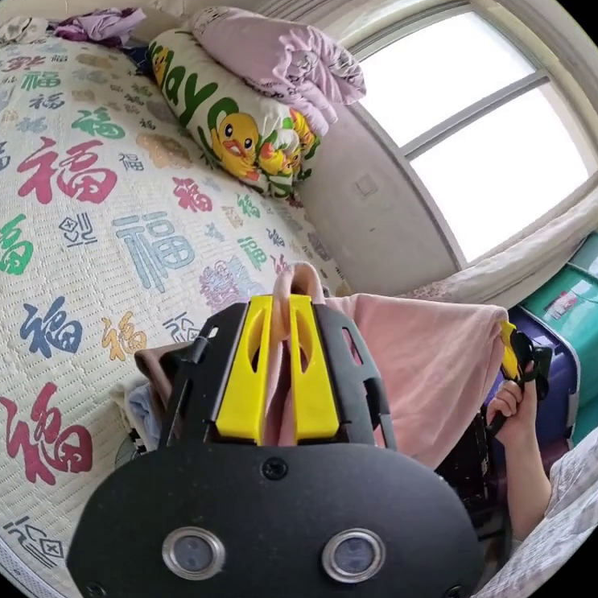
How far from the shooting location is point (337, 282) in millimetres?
1131

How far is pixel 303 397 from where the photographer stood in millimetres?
71

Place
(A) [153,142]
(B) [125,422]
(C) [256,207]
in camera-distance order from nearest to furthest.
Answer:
(B) [125,422], (A) [153,142], (C) [256,207]

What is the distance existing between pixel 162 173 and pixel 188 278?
0.329m

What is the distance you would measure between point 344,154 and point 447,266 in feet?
2.617

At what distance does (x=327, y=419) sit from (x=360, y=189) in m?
1.212

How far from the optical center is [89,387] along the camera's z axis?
204mm

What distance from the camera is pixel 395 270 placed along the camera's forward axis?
1.152 m

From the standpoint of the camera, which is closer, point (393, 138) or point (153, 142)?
point (153, 142)

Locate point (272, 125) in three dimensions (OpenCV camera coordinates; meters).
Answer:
(-0.074, -0.543, 0.580)

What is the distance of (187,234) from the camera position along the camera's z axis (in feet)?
1.534

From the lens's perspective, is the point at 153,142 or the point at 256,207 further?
the point at 256,207

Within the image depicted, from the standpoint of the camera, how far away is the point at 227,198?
67.7 cm

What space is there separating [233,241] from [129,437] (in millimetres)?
527

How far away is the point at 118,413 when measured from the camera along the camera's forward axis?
222 millimetres

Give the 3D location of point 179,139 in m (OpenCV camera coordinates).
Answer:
(-0.413, -0.561, 0.599)

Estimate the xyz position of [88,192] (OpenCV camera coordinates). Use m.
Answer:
(-0.408, -0.206, 0.285)

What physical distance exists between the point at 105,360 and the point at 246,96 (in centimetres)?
77.5

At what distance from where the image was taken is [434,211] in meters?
1.004

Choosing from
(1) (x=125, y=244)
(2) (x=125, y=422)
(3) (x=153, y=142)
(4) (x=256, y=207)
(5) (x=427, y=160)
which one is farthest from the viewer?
(5) (x=427, y=160)

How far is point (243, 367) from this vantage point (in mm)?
80

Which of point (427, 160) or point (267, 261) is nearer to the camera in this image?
point (267, 261)

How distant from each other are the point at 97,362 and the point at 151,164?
0.517 metres
